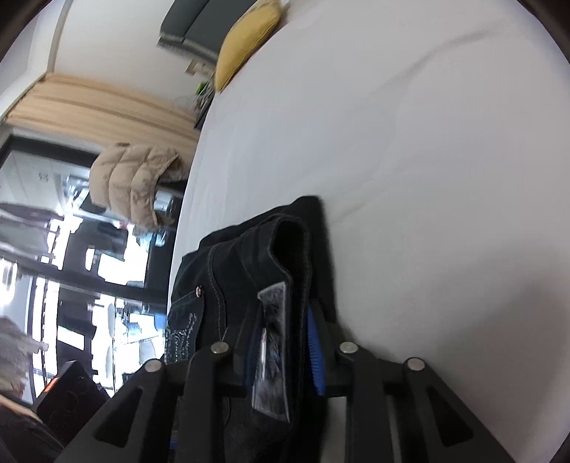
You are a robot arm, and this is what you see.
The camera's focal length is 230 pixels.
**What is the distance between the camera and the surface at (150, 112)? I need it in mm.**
1644 mm.

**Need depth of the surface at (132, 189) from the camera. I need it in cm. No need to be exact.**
122 cm.

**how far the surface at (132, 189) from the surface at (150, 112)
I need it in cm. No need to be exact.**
99 cm.

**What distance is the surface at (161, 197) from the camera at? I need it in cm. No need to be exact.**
170 cm.

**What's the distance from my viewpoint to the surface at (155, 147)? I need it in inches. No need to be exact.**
53 in.

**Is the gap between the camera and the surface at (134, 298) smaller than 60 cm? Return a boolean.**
False

